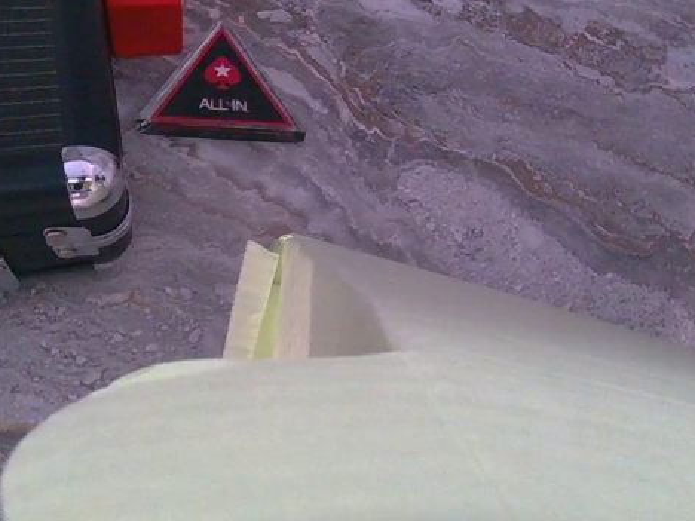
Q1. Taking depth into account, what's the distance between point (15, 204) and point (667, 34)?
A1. 350 millimetres

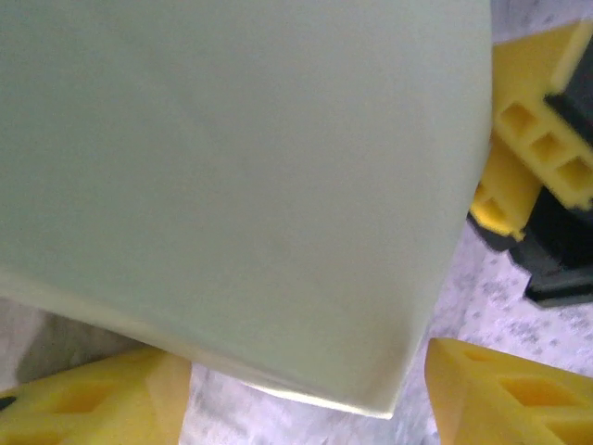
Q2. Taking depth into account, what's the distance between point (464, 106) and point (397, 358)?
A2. 71 millimetres

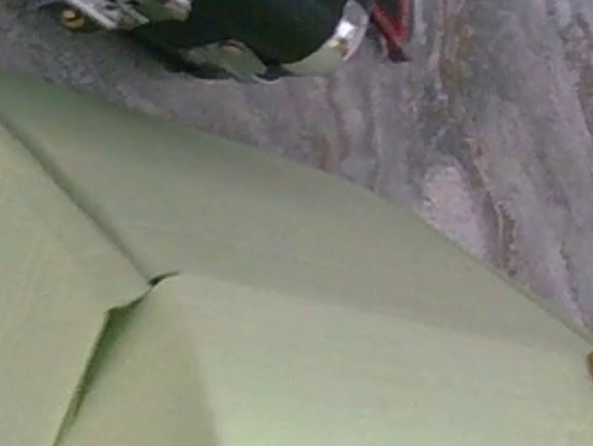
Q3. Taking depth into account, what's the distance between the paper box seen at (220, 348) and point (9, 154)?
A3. 53 millimetres

